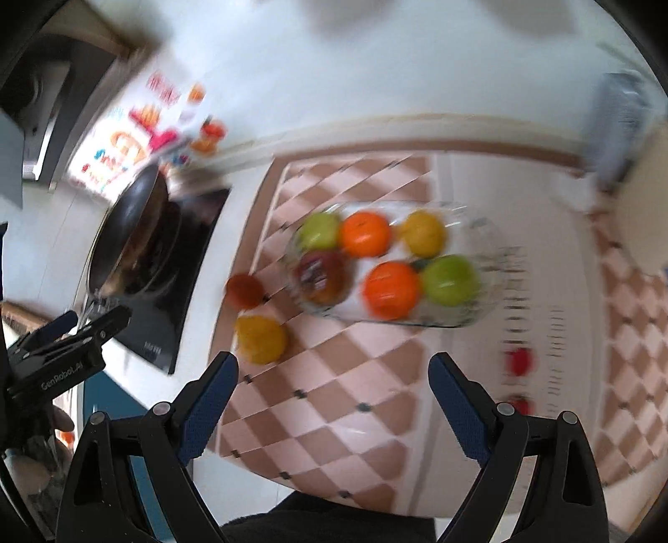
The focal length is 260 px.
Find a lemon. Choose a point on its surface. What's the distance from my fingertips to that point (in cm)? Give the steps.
Where the fingertips would meet: at (334, 354), depth ~ 12.9 cm
Lemon: at (261, 336), depth ~ 28.4 cm
Ahead = object depth - fingertip depth = 28.4 - 12.9 = 15.5 cm
Right of the fingertips ~ -8.2 cm
Down from the fingertips ~ 2.4 cm
Distance = sqrt(ahead**2 + right**2 + down**2) = sqrt(15.5**2 + (-8.2)**2 + 2.4**2) = 17.7 cm
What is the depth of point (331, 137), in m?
0.413
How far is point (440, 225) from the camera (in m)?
0.261
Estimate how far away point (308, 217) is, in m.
0.320
